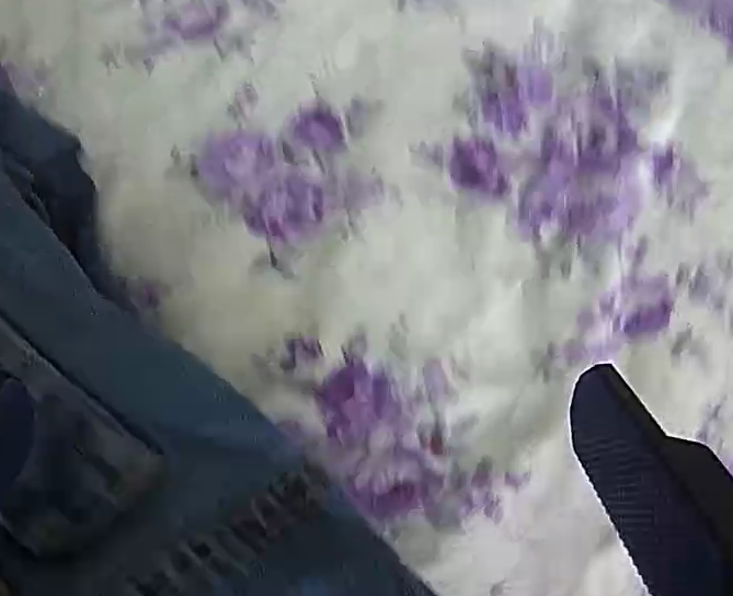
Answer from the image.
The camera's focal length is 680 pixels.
Input: How far away does point (23, 529) sit from the point where this was shot? Reply in plain English.
Output: Maybe 10.3 cm.
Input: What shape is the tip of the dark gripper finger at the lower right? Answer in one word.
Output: Rounded
Input: Give me the depth of point (547, 538). Reply in plain English.
Output: It's about 15.7 cm away.
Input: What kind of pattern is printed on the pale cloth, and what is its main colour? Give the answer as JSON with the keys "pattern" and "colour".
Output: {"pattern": "floral", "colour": "purple"}
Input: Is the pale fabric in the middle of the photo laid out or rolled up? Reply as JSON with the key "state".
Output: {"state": "laid out"}
Input: How far from the camera would you say point (7, 537) is? Reply in plain English.
Output: Roughly 10.2 cm.
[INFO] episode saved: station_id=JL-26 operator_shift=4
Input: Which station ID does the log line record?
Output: The log line records station ID JL-26.
Input: How far does the jeans at pixel (49, 421) lie from the point of view of this shot? Reply in plain English.
Output: The depth is 11.5 cm.
